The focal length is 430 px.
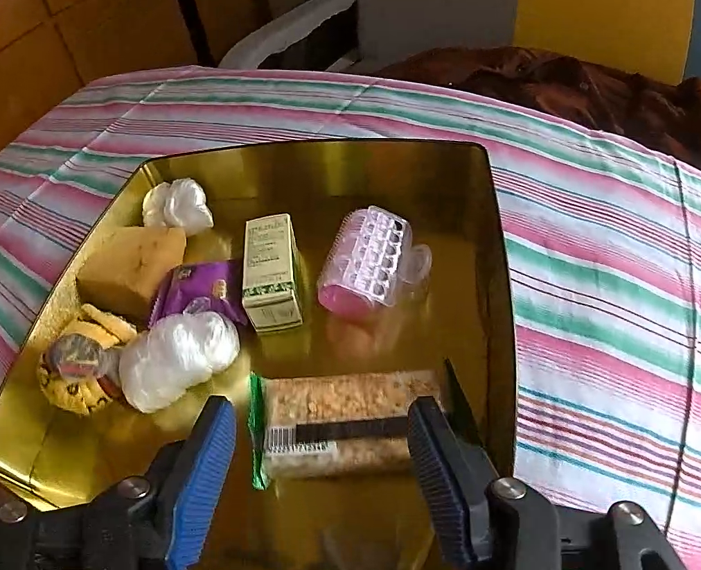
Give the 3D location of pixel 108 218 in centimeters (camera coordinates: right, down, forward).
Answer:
(-19.0, -5.3, 29.6)

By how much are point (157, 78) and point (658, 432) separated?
808mm

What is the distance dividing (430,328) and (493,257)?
0.055 meters

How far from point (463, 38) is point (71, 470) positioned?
3.451 ft

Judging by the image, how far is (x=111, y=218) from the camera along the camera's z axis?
0.298 metres

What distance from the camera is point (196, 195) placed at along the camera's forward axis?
1.027 ft

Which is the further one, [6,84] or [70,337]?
[6,84]

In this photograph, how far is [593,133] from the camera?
364 millimetres

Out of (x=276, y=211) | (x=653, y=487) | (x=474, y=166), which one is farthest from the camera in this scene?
(x=276, y=211)

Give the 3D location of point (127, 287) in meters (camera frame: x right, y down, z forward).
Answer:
(-0.147, 0.001, 0.255)

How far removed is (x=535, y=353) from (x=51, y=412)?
31.6 centimetres

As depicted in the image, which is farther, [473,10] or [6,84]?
[473,10]

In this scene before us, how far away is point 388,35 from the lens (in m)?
0.964

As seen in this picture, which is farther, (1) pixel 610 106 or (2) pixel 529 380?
(1) pixel 610 106

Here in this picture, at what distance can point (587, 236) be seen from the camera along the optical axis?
27.7cm

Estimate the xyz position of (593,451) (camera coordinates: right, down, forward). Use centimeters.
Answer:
(13.0, 8.7, 18.7)

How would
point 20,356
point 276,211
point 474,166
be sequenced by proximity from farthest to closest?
1. point 276,211
2. point 474,166
3. point 20,356

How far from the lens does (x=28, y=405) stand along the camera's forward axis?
214 millimetres

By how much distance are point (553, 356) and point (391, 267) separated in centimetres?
11.1

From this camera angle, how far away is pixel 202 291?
0.827 ft

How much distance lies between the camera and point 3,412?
192 millimetres

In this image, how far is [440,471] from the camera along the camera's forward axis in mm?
85

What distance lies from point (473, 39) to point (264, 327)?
90.4cm
